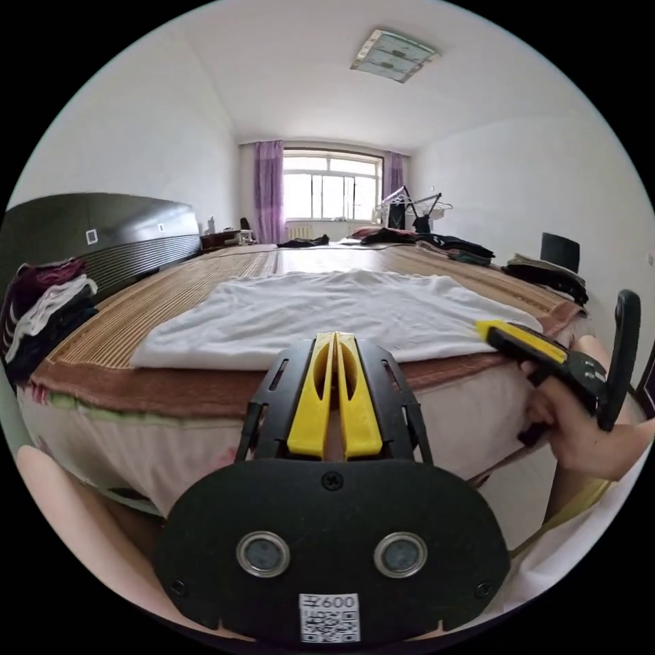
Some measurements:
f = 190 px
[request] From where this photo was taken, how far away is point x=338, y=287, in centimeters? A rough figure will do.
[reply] 42 cm
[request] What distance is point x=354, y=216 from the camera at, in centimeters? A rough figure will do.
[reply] 431 cm
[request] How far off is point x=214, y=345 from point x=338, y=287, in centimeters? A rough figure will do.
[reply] 28 cm
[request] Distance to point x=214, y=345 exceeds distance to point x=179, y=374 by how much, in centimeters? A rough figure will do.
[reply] 4 cm
